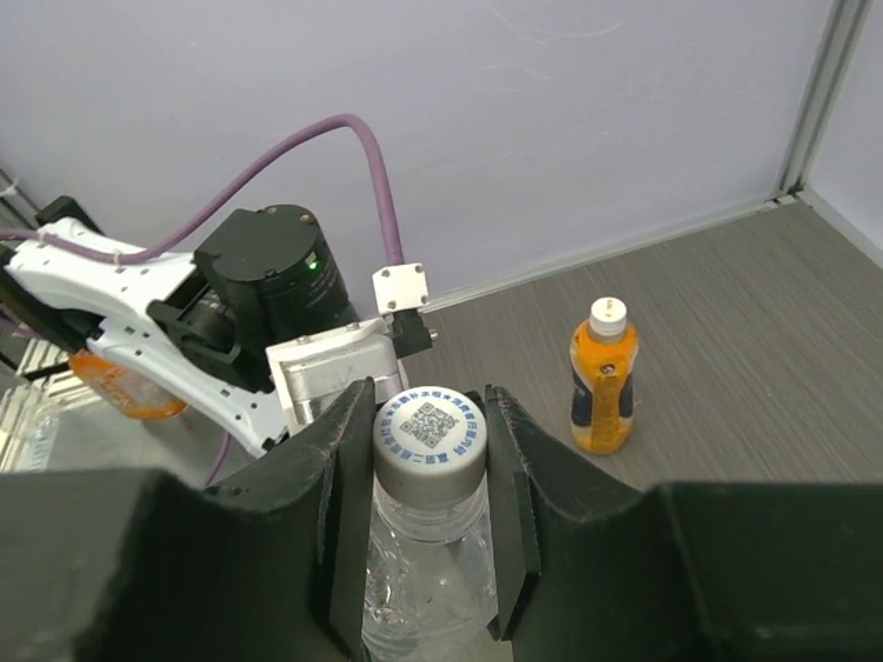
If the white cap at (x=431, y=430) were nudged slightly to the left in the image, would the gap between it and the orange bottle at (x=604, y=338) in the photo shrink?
No.

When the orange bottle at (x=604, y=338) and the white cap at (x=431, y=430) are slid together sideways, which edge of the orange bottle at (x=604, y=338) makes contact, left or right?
Left.

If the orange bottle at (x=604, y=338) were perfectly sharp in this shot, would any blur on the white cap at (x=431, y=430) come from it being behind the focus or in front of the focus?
In front of the focus.

